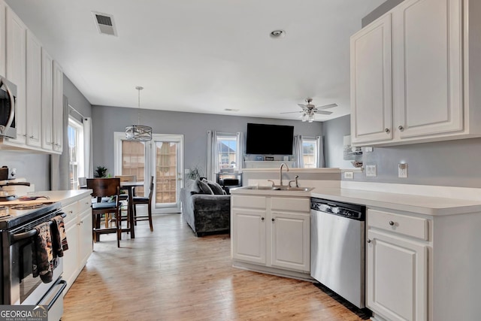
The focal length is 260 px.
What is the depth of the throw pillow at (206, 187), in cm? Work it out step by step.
Edges: (197, 180), (213, 194)
Real size: about 36.8 cm
Size in pixels = sqrt((213 - 197)^2 + (194 - 180)^2) = 21 px
Distance from the camera = focal length * real size / size in pixels = 260 * 36.8 / 21 = 455.6 cm
